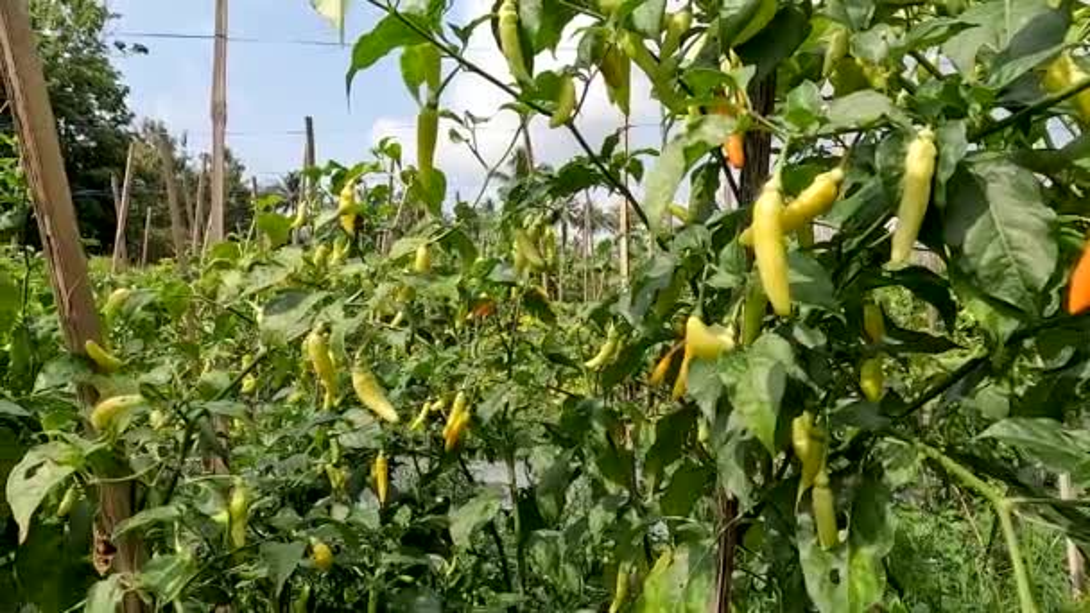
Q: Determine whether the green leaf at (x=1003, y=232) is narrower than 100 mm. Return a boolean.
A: True
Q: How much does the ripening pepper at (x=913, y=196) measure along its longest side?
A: 95 mm.
